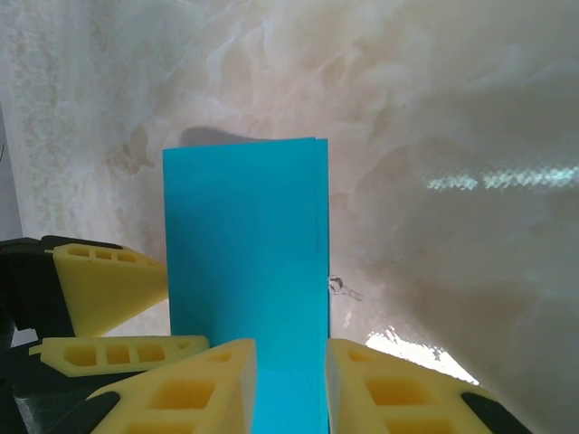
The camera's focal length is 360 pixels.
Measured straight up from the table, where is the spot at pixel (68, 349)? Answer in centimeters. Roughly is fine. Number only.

6

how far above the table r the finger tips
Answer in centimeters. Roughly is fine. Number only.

3

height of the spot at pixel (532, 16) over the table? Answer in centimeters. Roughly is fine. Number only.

0

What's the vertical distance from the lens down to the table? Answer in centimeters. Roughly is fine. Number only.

9

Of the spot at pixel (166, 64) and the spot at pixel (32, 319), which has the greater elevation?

spot at pixel (32, 319)

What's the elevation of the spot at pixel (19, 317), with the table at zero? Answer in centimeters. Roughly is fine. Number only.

7

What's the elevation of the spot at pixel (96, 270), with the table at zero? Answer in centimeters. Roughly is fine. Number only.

4

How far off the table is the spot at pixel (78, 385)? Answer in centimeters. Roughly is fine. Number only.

7

